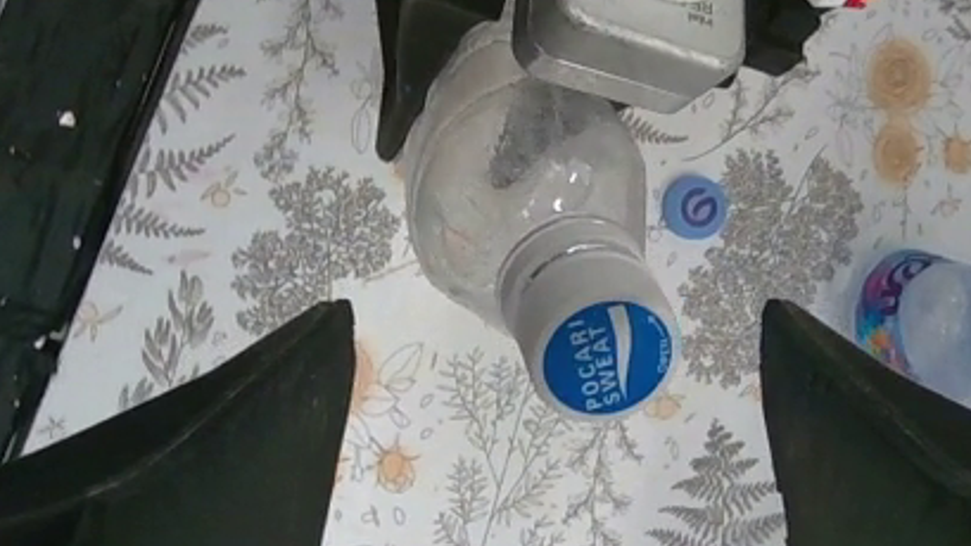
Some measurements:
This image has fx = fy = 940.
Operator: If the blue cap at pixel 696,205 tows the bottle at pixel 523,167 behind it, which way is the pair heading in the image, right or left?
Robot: Right
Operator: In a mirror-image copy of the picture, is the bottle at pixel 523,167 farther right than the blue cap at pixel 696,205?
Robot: Yes
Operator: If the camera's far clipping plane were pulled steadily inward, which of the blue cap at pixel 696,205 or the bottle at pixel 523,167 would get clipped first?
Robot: The blue cap
